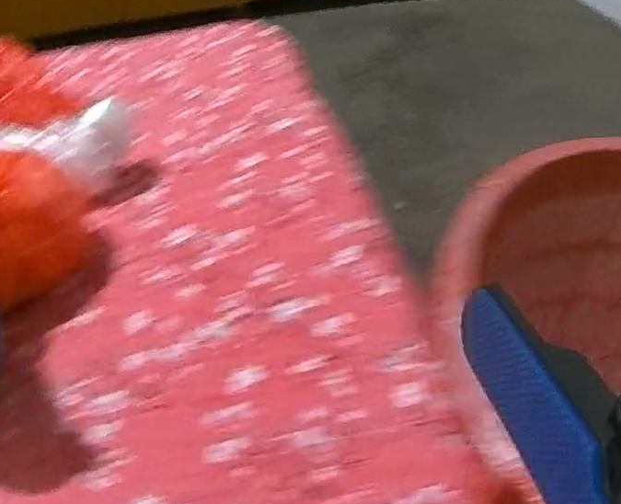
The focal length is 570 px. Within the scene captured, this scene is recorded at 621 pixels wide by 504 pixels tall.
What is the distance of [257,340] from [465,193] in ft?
2.862

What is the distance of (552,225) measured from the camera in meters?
0.337

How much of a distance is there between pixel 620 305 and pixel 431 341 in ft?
0.781

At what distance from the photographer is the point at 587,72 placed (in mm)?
1329

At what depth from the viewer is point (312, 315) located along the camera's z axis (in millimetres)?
241

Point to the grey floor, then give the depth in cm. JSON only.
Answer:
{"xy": [467, 81], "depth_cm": 130.8}

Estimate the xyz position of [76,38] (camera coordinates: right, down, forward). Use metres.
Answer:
(-0.701, -0.631, 1.508)

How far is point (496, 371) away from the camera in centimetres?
10.3

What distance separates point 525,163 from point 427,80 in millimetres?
1091

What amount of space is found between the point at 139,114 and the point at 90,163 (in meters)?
0.091

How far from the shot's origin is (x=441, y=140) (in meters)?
1.151

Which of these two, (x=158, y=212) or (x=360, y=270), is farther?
(x=158, y=212)

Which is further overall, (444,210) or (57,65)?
(444,210)

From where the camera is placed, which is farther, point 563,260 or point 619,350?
point 619,350

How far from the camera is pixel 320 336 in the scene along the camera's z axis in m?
0.233

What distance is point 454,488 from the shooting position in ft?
0.608

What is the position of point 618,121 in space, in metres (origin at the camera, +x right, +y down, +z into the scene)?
(0.738, -0.266, 1.171)

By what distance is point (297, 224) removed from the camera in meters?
0.278
